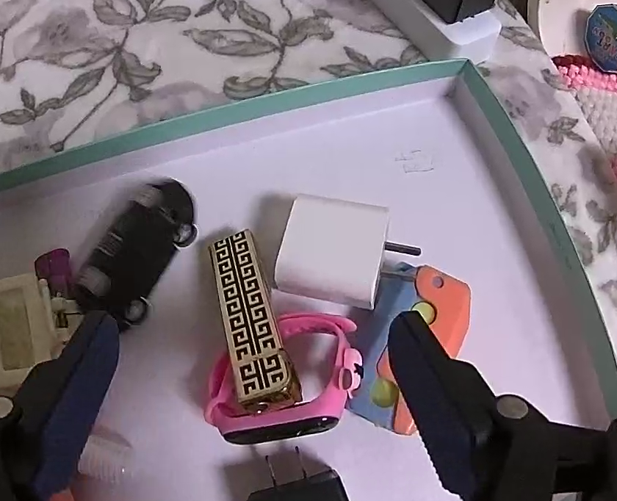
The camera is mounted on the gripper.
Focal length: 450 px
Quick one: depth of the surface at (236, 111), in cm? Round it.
21 cm
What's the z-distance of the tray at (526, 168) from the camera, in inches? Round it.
8 in
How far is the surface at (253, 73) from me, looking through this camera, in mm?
251 mm
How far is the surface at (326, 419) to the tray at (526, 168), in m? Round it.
0.15 m
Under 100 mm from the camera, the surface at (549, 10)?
no
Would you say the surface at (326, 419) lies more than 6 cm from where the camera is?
yes
